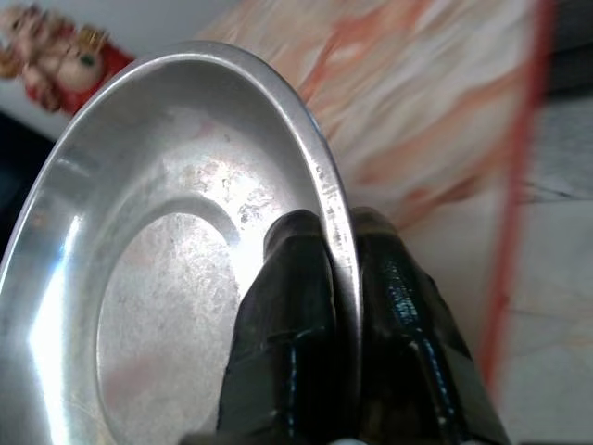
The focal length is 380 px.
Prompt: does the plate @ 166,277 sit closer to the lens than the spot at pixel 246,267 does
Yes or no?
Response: No

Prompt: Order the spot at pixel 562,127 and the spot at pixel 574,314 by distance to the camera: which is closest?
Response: The spot at pixel 574,314

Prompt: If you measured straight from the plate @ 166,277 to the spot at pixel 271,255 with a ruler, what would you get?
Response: 90 mm

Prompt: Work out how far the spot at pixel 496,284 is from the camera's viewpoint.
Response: 118 mm

